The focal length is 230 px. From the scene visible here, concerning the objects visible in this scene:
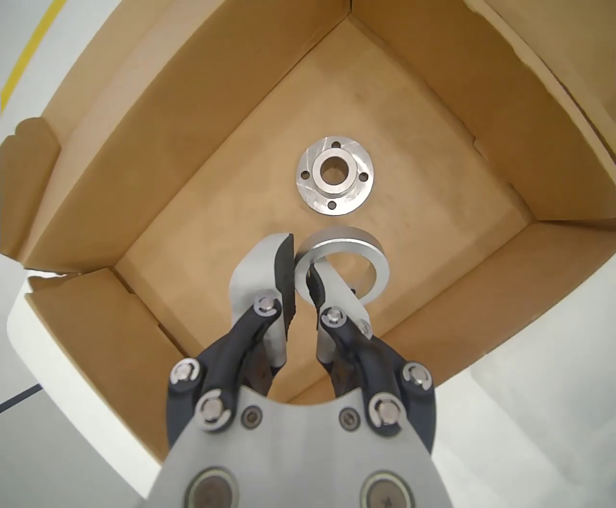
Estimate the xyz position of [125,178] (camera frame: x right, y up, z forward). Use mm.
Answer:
(-123, 56, 157)

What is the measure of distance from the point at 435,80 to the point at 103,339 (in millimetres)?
305

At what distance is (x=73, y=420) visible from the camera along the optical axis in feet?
0.844

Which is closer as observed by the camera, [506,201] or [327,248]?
[327,248]

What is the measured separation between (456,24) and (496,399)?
0.258 m

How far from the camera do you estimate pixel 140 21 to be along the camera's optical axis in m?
0.227

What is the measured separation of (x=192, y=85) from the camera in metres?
0.137

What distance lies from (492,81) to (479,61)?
1.2 cm

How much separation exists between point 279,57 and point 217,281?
0.577 ft

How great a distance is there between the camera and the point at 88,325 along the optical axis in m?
0.171

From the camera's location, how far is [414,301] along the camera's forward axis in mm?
174

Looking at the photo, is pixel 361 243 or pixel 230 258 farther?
pixel 230 258

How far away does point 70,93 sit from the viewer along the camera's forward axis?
255mm

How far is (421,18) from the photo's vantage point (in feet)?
0.385

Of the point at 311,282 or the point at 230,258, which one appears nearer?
the point at 311,282

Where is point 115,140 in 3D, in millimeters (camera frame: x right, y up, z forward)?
(-114, 72, 135)

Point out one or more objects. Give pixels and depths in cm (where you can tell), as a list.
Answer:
- flanged hub [349,189]: 16.0 cm
- ring [372,262]

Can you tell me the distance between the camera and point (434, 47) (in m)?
0.125
